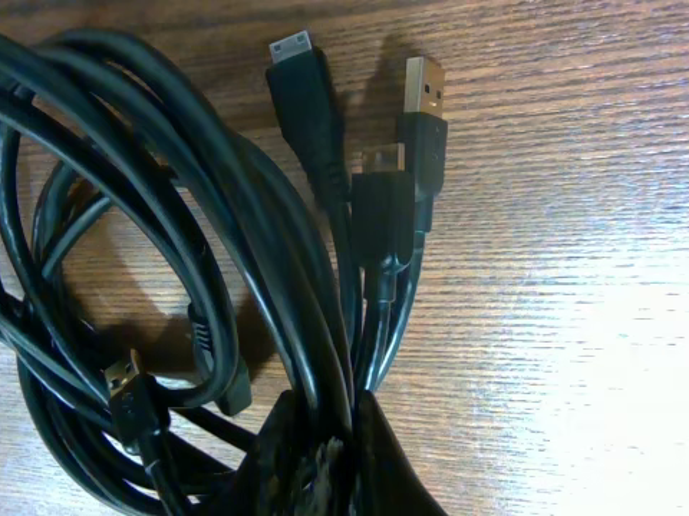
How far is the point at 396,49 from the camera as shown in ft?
0.38

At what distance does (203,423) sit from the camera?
0.14m

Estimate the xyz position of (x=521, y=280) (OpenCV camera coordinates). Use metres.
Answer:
(0.048, 0.006, 0.129)

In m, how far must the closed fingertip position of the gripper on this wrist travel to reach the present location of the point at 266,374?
0.06

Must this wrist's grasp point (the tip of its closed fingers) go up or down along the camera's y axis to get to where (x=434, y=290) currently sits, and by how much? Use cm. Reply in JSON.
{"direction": "up", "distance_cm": 2.5}

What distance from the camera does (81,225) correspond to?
139 mm

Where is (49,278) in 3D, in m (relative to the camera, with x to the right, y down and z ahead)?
(-0.095, 0.007, 0.146)

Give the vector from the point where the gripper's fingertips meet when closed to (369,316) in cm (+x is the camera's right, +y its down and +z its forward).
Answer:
(1.0, -2.0, 1.9)

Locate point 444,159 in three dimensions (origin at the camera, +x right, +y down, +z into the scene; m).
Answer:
(0.024, -0.024, 0.113)

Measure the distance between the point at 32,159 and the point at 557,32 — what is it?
0.515 feet

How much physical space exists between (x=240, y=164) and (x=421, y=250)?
51 millimetres

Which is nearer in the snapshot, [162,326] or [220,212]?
[220,212]

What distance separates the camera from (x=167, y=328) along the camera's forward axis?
6.21 inches

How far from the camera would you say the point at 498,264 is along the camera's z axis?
0.13 metres

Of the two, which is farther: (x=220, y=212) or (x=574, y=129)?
(x=574, y=129)

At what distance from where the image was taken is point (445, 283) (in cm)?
13.3

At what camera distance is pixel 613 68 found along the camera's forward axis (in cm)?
10.9

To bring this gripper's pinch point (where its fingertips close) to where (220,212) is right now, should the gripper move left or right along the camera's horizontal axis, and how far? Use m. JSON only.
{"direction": "left", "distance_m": 0.018}

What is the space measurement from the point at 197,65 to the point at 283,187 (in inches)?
2.03

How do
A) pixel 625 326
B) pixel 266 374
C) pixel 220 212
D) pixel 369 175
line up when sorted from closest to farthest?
pixel 220 212 → pixel 369 175 → pixel 625 326 → pixel 266 374

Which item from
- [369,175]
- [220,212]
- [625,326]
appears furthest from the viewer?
[625,326]

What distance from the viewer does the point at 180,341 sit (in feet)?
0.52

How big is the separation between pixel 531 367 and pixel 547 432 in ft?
0.07

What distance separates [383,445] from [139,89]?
0.245 ft

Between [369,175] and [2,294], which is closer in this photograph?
[369,175]

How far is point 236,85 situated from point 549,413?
5.15 inches

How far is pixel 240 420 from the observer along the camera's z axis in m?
0.16
